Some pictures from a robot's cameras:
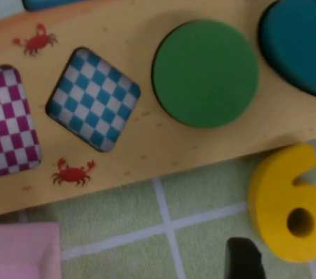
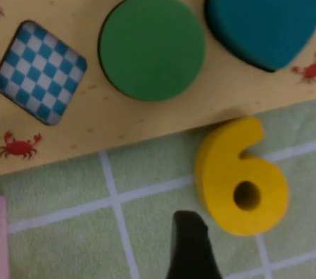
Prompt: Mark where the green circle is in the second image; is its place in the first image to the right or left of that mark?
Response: right

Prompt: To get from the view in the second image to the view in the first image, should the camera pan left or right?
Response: left

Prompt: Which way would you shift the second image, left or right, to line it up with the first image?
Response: right

